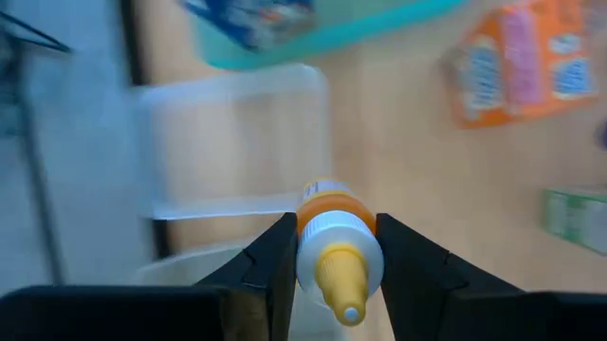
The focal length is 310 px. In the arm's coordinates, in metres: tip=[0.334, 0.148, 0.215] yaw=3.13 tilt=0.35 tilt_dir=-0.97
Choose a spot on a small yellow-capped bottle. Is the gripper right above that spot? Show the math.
Small yellow-capped bottle: pixel (334, 247)
Where the gripper would land: (334, 226)
Error right in the picture ≈ 0.003 m
Error up in the picture ≈ -0.002 m
Picture right, in the arm's axes = (cos(yaw), sin(yaw)) = (cos(3.13), sin(3.13)) = (-1.000, 0.012)
Picture up, in the arm's axes = (-sin(yaw), cos(yaw)) = (-0.012, -1.000)
Move = error right × picture right + error up × picture up = 0.003 × (-1.000, 0.012) + (-0.002) × (-0.012, -1.000) = (-0.003, 0.002) m
Target = tip + move = (0.334, 0.148) + (-0.003, 0.002) = (0.331, 0.150) m
Length of the move = √((-0.003)² + 0.002²) = 0.004 m
Lined up (within 0.02 m)? 0.004 < 0.02, so yes
